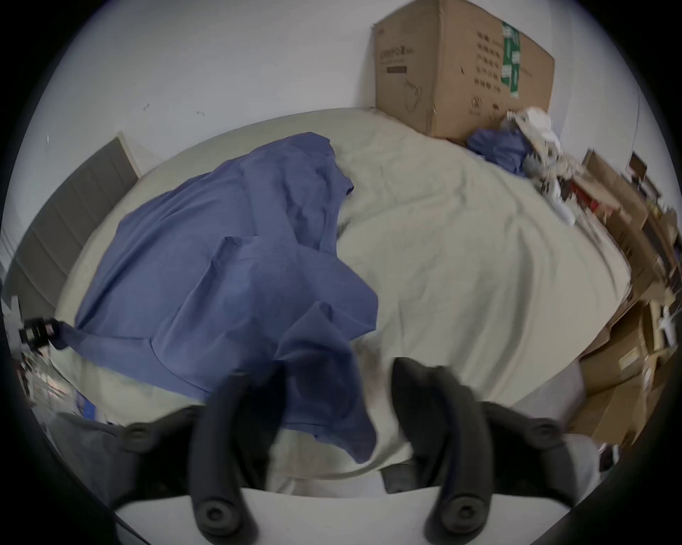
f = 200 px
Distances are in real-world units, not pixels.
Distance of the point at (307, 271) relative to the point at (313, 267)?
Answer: 9 millimetres
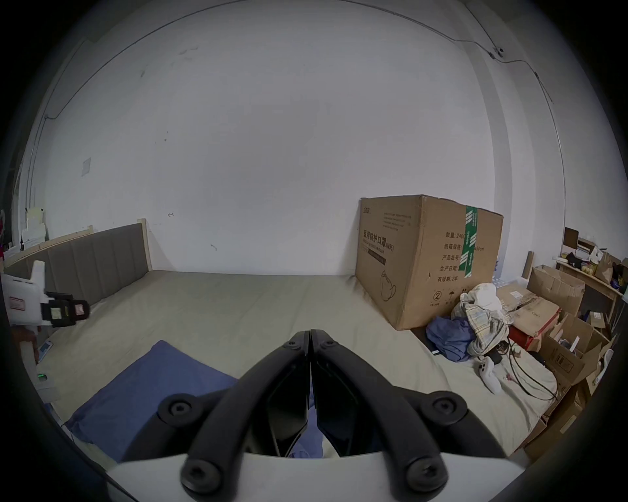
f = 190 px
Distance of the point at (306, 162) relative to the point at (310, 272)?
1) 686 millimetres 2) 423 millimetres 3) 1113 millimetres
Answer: 1) 686 millimetres
